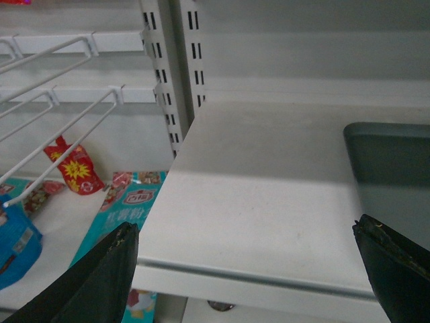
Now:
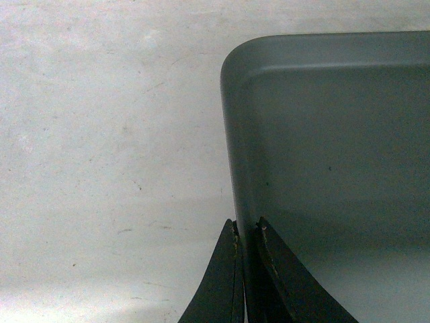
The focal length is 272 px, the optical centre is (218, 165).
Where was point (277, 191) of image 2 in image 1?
[367, 168]
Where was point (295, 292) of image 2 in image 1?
on the gripper
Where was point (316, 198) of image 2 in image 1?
[382, 171]
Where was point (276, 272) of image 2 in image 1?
on the gripper
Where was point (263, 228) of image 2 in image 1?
on the gripper
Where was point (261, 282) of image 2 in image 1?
on the gripper
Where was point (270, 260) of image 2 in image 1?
on the gripper
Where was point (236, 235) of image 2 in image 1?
on the gripper
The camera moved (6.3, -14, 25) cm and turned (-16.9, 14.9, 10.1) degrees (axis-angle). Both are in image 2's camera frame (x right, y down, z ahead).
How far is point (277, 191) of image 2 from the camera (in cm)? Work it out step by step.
In image 1: (367, 168)
Lens distortion: small
Without the rotation = (367, 168) rotated by (16.9, -14.9, -10.1) degrees = (281, 70)
Disparity in y = 70 - 191 = -121 px
Pixels from centre = 70 - 165 = -95 px
Depth = (focal length · move down - pixels from centre · move ahead) / disparity = (272 · (-14) - (-95) · 25) / (-121) = (-3808 - (-2375)) / (-121) = -1433 / (-121) = 11.8 cm
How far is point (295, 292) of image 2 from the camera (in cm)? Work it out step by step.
In image 1: it moves with the camera, so can't triangulate
Depth ≈ 6.5 cm
